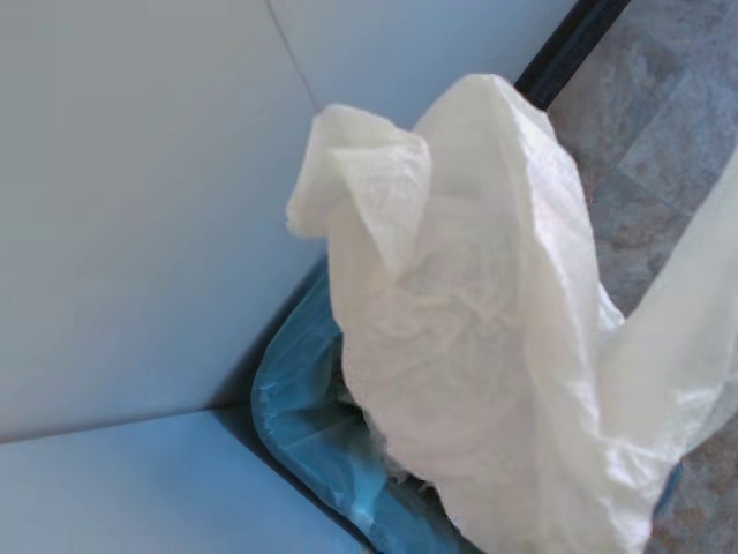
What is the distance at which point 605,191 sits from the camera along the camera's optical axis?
1073 millimetres

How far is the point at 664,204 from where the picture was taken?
1062 mm

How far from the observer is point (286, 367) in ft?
2.23

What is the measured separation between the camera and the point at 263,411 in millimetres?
655

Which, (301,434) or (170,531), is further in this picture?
(301,434)

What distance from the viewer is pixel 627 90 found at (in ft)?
3.56

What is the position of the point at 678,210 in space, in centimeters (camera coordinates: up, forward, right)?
(10.7, 105.9, 45.6)

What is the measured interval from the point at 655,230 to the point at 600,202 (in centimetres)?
9.2

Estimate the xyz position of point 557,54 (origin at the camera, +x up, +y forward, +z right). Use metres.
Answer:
(0.340, 1.046, 0.269)

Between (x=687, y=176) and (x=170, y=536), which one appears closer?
(x=170, y=536)

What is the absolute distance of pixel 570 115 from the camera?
1090mm

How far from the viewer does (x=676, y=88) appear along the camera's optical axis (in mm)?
1080

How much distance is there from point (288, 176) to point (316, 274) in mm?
238

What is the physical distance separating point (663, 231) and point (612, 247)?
3.07 inches

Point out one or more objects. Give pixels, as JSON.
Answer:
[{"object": "large crumpled white sheet", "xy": [486, 347]}]

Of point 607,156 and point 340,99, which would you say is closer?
point 340,99

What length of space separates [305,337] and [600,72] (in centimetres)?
70.5

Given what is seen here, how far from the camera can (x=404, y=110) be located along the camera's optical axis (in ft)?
2.00
